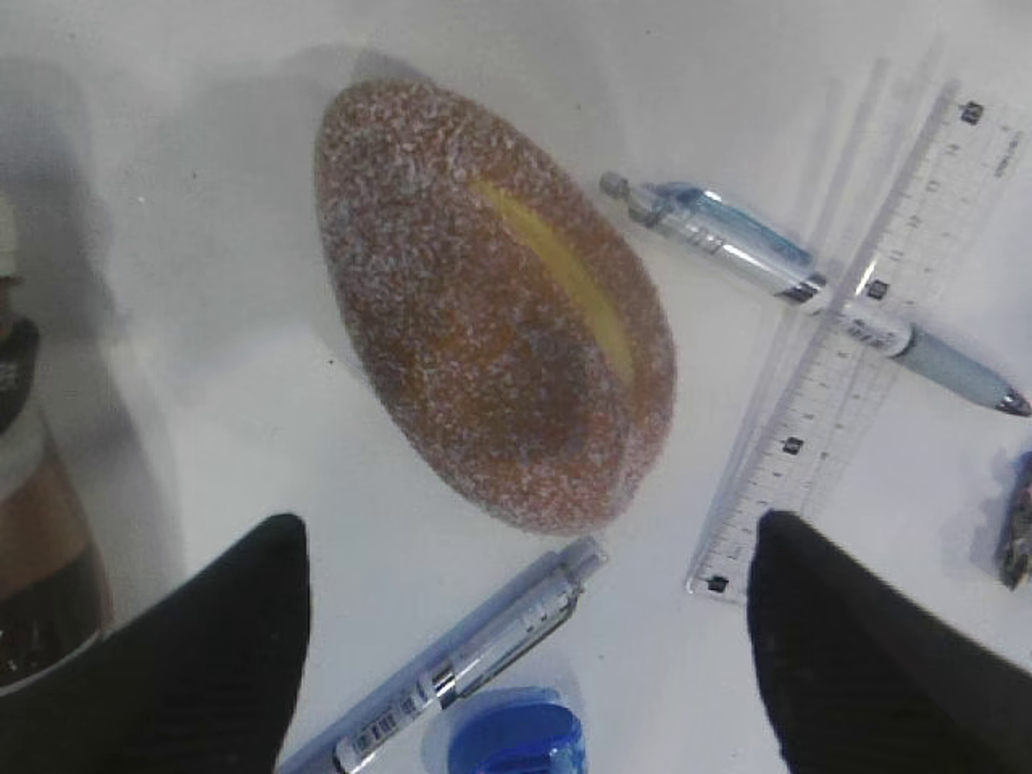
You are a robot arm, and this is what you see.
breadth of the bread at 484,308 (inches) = 2.2
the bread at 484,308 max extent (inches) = 4.1
